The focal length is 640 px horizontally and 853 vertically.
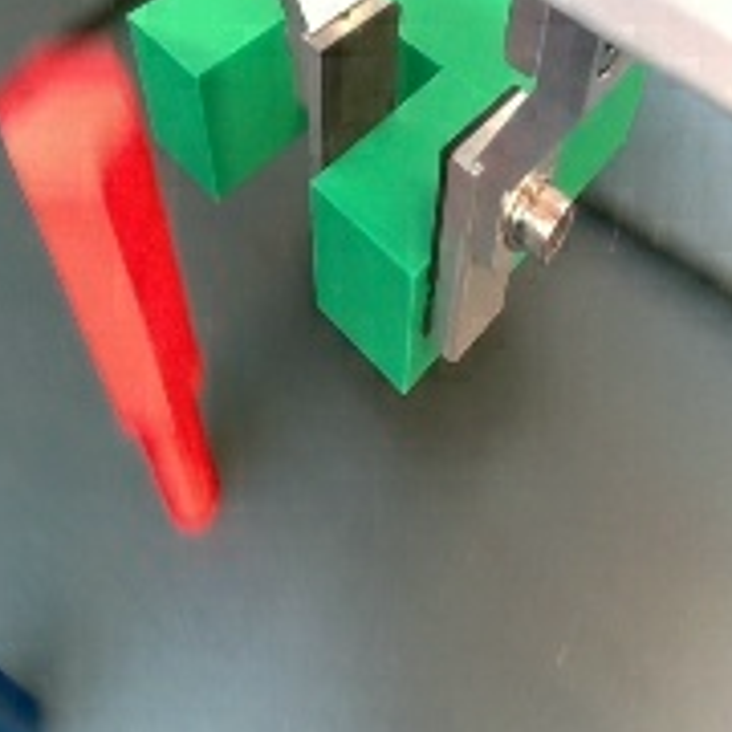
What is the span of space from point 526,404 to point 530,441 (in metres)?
0.01

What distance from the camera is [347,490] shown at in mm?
185

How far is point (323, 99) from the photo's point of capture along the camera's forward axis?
14.7 centimetres

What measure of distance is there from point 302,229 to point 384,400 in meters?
0.06

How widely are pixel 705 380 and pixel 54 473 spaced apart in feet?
0.67

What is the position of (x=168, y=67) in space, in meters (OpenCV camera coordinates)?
(-0.054, -0.061, 0.175)

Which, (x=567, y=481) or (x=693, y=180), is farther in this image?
(x=693, y=180)

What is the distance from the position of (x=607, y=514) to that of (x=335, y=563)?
7.9cm

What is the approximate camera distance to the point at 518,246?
0.12 metres

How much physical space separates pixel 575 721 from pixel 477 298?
86mm

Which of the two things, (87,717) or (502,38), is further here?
(502,38)

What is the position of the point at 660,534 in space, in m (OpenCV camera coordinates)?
(0.085, 0.036, 0.181)

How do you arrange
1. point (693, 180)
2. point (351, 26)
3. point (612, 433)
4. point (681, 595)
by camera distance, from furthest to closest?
point (693, 180)
point (612, 433)
point (681, 595)
point (351, 26)

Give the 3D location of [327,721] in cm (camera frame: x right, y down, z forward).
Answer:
(-1.0, 6.7, 15.7)

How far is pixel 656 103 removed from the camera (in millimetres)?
220

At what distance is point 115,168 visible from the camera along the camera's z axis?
0.10m

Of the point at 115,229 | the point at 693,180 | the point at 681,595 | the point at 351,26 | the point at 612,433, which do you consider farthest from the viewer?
the point at 693,180

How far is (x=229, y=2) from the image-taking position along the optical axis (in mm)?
182

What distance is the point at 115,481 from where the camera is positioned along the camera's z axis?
0.605 feet

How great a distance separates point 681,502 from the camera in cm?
18.6

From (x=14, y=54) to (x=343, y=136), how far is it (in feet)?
0.57

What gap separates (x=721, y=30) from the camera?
0.06 meters

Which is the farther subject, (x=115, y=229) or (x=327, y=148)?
(x=327, y=148)
